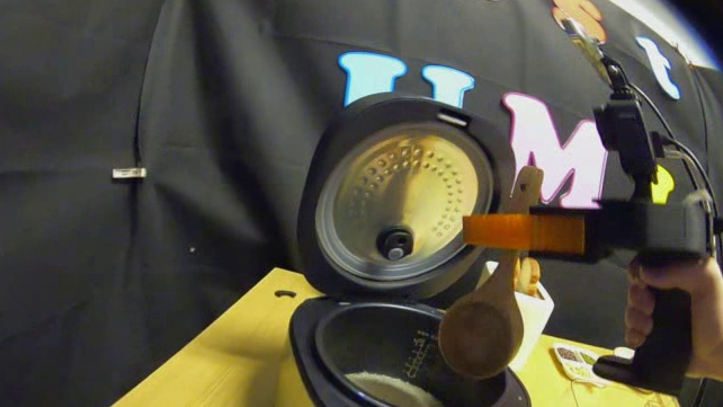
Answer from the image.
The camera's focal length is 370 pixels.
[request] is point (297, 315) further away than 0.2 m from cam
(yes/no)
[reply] Yes
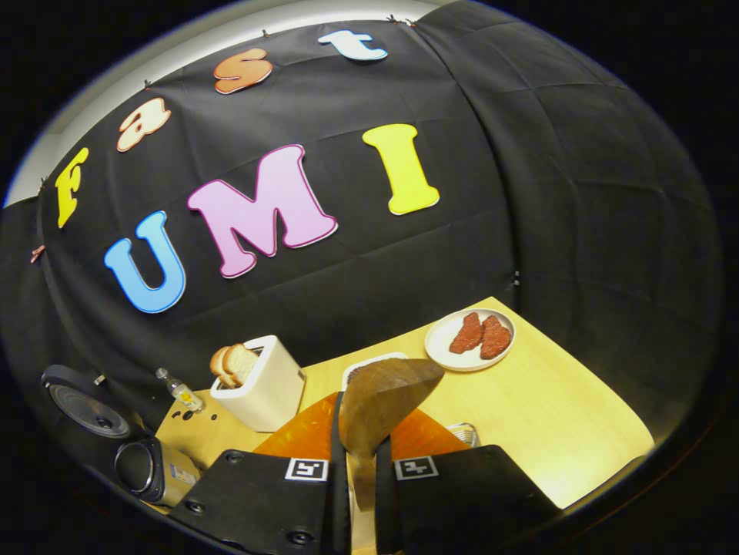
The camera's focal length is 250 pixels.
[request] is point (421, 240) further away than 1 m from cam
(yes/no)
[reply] No
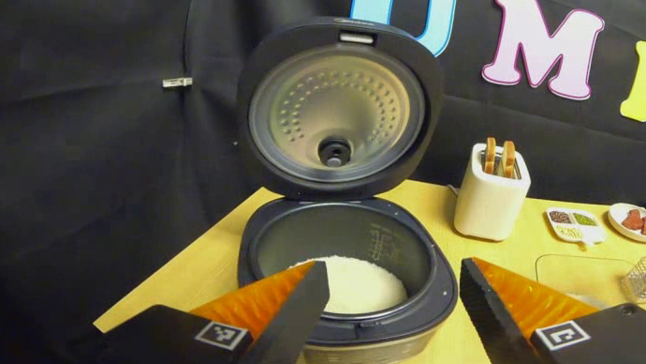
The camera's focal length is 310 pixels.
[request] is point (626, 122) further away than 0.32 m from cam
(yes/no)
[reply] Yes
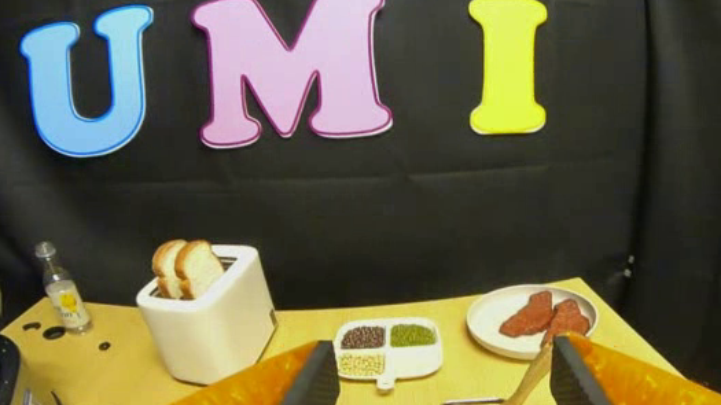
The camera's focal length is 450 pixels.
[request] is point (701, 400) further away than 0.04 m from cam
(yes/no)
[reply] Yes
